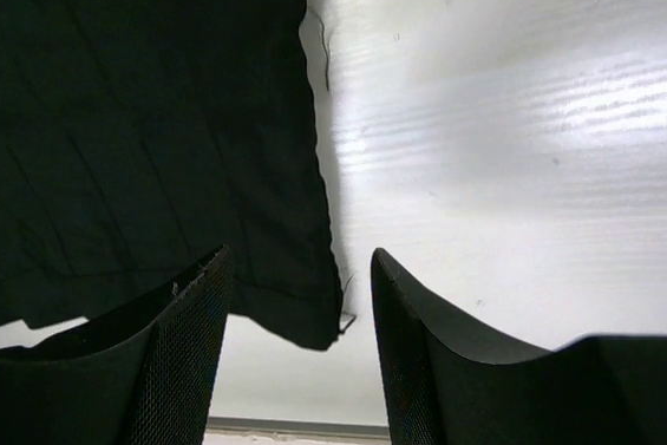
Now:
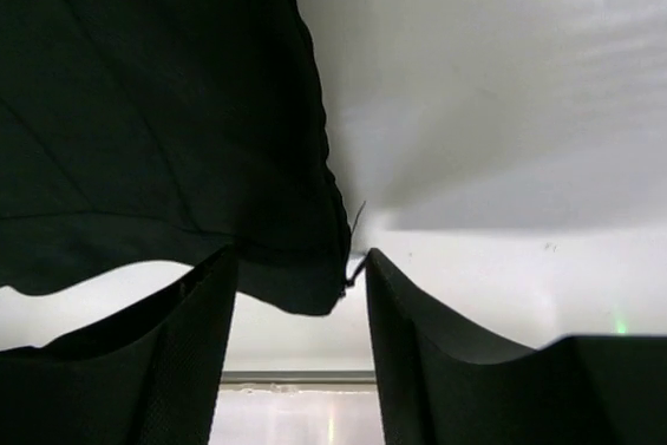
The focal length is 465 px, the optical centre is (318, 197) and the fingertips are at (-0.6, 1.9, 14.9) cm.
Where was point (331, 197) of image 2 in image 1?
[328, 251]
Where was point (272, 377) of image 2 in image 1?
[273, 427]
